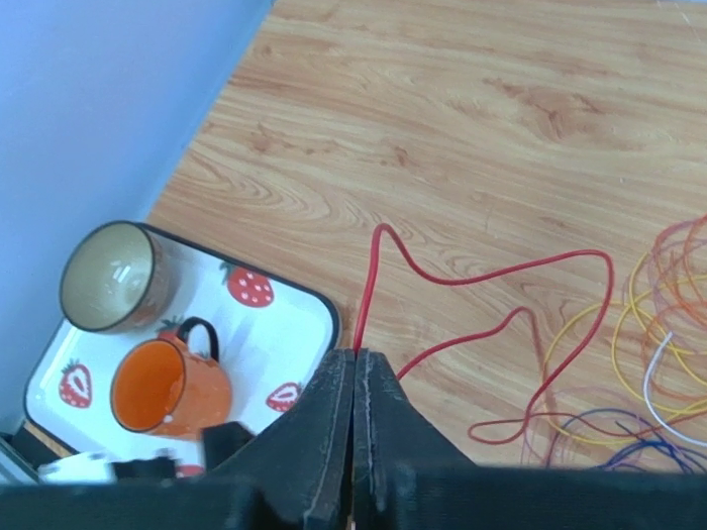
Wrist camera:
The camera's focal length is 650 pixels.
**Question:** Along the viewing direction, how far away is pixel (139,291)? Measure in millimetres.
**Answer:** approximately 707 millimetres

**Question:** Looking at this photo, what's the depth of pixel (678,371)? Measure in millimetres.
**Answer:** approximately 518 millimetres

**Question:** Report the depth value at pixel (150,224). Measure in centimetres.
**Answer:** approximately 81.1 centimetres

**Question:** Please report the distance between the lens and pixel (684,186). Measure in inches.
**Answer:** approximately 22.6 inches

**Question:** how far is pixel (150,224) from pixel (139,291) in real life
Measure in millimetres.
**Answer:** approximately 132 millimetres

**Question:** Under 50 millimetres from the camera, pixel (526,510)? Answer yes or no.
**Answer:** yes

